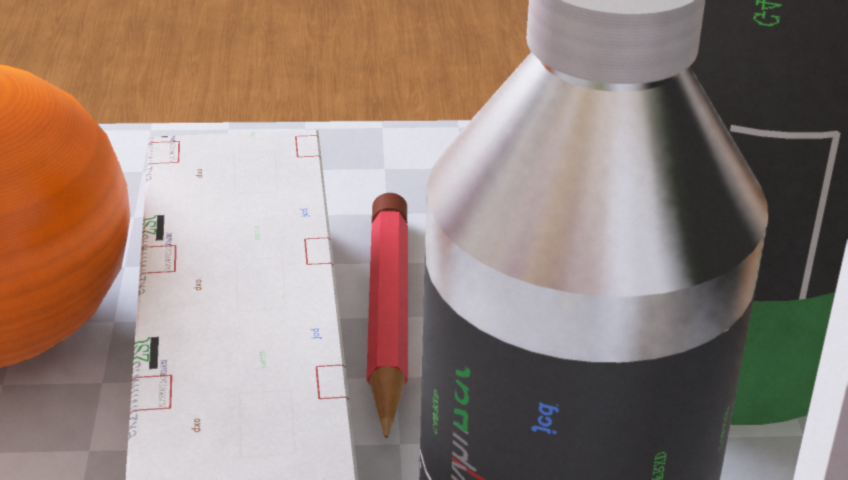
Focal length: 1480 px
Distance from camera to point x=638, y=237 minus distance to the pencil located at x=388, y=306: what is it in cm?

-15 centimeters

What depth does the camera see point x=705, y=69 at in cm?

33 centimeters

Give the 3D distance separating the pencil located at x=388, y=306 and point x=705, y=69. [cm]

12 centimeters

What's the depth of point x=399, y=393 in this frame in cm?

38 centimeters

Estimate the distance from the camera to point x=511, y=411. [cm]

27 centimeters

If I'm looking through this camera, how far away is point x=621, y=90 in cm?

25 centimeters

